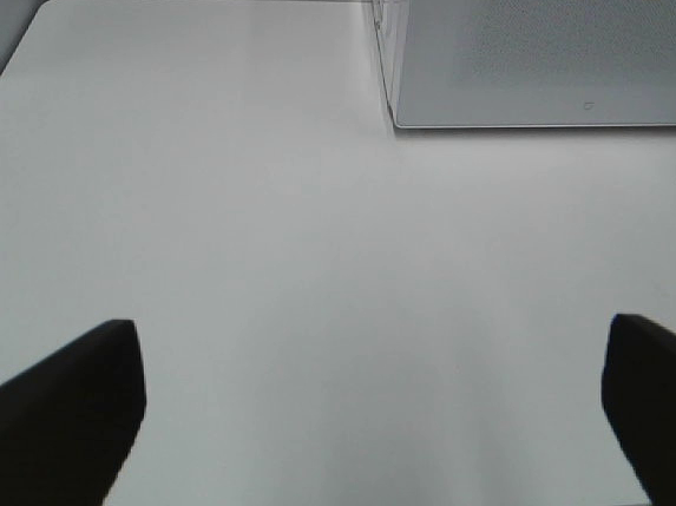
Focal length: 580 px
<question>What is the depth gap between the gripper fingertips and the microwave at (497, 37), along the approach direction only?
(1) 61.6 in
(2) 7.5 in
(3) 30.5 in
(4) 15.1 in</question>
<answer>(4)</answer>
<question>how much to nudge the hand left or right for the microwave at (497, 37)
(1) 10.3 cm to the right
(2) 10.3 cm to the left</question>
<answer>(1)</answer>
